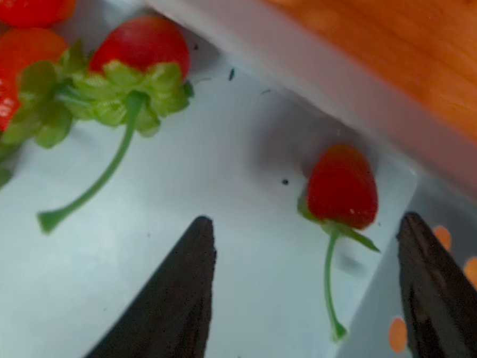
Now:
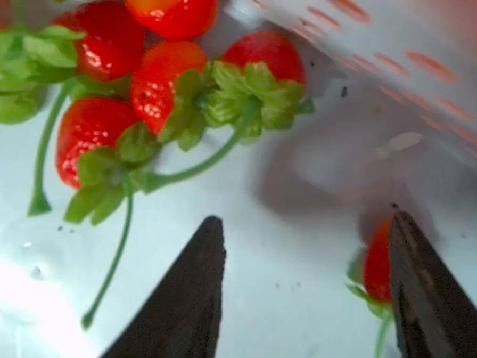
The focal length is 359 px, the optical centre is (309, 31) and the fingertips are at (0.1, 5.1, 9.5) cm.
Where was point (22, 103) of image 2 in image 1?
out of view
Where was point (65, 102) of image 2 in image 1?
out of view
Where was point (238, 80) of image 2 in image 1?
[118, 71]
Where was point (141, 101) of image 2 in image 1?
out of view
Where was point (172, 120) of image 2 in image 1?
[20, 117]
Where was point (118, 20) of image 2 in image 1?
out of view
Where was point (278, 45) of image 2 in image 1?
[160, 30]
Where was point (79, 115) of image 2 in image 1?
out of view
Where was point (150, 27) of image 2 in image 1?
out of view
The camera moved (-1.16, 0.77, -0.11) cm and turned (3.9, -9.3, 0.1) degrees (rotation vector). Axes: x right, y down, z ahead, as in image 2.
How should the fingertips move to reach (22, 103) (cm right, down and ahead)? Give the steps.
Match in image 1: out of view, so can't triangulate
Depth ≈ 10.3 cm
Right of the camera ≈ -8.3 cm
Down from the camera ≈ 1.9 cm
From the fingertips = (right, down, depth) - fingertips = (-8.3, 1.9, 10.3) - (0.1, 5.1, 9.5) = (-8.4, -3.2, 0.8) cm
Between the fingers? no
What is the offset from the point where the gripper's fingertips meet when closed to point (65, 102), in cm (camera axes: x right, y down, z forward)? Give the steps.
Match in image 1: out of view, so can't triangulate
Depth ≈ 10.9 cm
Right of the camera ≈ -7.4 cm
Down from the camera ≈ 2.0 cm
From the fingertips = (right, down, depth) - fingertips = (-7.4, 2.0, 10.9) - (0.1, 5.1, 9.5) = (-7.5, -3.1, 1.4) cm
Between the fingers? no
